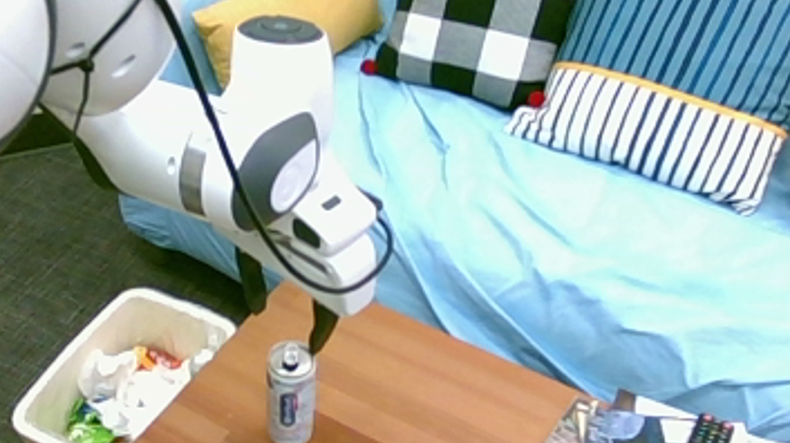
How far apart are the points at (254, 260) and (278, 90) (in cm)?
26.2
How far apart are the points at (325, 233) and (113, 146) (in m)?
0.195
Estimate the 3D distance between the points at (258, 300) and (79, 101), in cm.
49.4
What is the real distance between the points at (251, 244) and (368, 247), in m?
0.139
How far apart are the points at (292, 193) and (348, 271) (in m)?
0.117
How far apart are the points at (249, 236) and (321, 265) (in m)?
0.099
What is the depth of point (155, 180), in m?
0.692
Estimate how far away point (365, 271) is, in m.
0.805
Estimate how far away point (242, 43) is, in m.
0.691
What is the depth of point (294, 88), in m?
0.689
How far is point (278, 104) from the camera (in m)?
0.679
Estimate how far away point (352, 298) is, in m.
0.810
